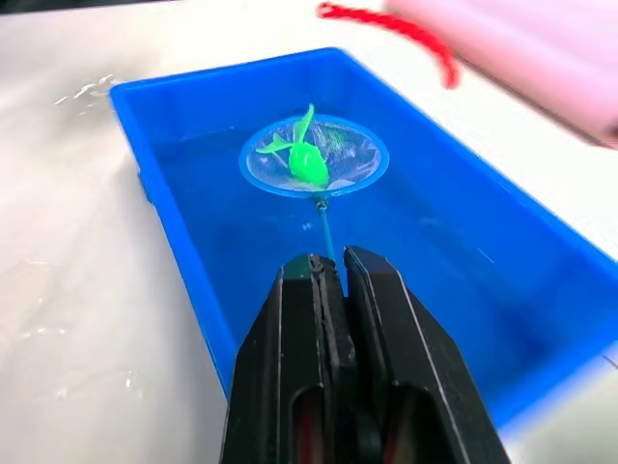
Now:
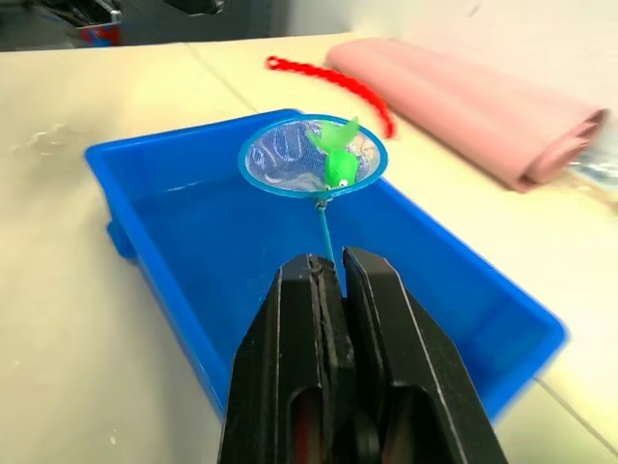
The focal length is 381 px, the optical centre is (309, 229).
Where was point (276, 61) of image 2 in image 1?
[329, 8]
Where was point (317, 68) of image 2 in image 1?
[373, 13]
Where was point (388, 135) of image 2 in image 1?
[449, 85]
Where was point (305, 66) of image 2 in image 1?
[360, 12]
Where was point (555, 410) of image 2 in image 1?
out of view
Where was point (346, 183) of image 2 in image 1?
moved
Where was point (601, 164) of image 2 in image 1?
out of view
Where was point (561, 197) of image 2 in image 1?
out of view
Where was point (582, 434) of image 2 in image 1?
out of view
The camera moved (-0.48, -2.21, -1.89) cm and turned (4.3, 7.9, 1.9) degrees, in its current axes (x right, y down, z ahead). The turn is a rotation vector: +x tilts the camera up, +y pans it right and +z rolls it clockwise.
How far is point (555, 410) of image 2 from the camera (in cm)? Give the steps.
Match in image 1: out of view, so can't triangulate
Depth ≈ 25.1 cm
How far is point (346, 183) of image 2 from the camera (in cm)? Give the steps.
Match in image 1: it moved, so can't triangulate
Depth ≈ 18.3 cm
